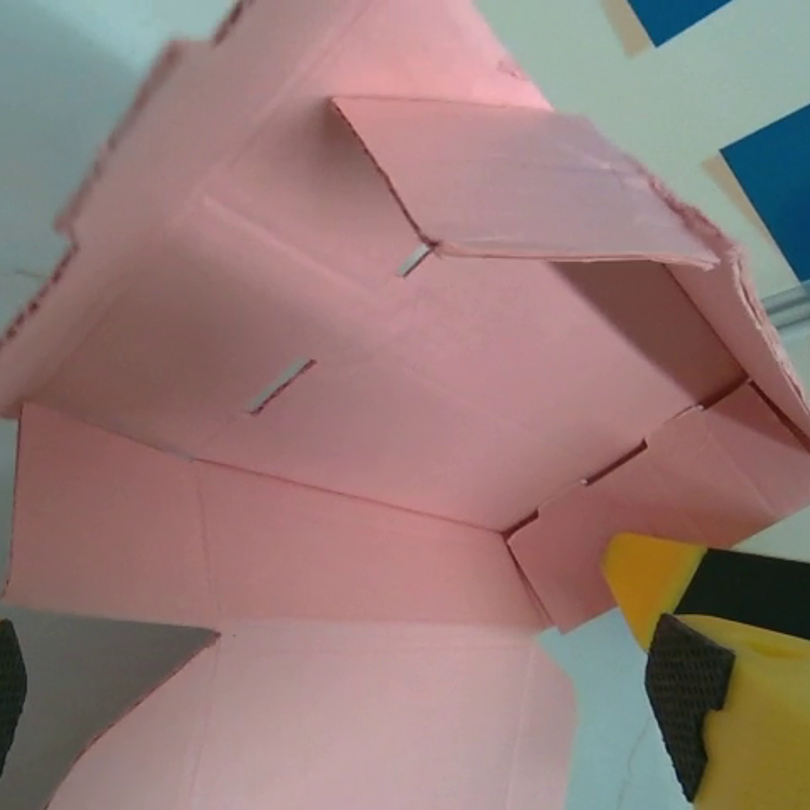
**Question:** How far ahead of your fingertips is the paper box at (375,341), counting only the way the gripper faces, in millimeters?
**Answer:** 57

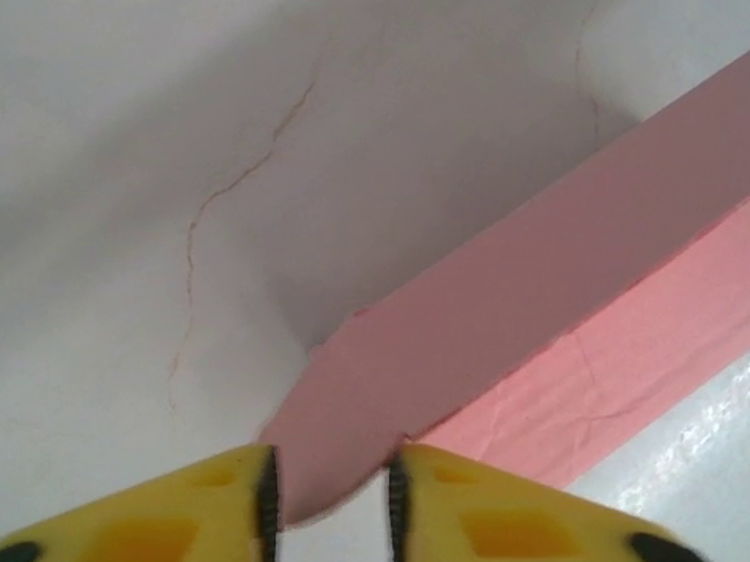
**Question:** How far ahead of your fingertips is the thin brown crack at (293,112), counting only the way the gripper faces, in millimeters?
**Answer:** 157

